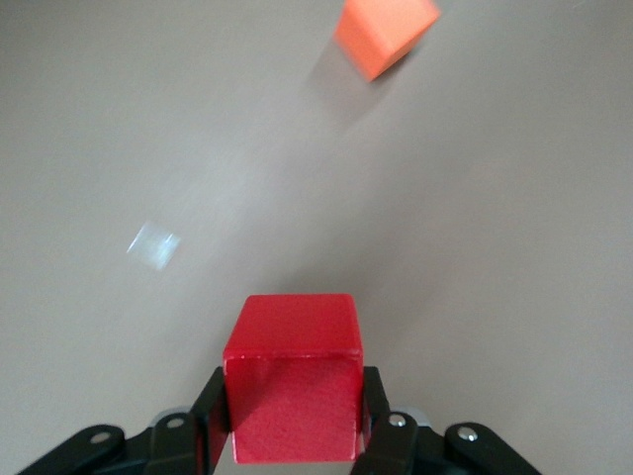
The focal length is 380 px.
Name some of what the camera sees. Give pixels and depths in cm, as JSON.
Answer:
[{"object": "red block", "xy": [292, 380], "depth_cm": 13.1}]

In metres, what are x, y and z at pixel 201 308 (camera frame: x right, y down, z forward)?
(-0.093, 0.052, 0.300)

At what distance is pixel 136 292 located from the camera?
0.292m

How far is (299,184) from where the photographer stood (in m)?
0.311

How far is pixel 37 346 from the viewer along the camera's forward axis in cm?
28.2

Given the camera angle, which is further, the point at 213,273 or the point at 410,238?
the point at 410,238

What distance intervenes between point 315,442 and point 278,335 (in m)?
0.040

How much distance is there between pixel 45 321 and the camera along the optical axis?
282mm

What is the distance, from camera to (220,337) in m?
0.303

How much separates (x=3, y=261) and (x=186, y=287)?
130 mm

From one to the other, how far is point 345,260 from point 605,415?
11.55 inches

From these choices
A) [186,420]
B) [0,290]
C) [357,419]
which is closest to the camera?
[186,420]

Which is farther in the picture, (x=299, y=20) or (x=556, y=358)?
(x=556, y=358)

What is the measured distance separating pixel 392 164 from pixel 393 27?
103mm

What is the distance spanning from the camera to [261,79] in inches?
12.01

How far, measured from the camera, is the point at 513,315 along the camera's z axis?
344 mm

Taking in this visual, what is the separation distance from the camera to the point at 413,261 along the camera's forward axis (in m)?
0.328

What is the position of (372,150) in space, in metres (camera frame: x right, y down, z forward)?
(0.044, -0.076, 0.320)
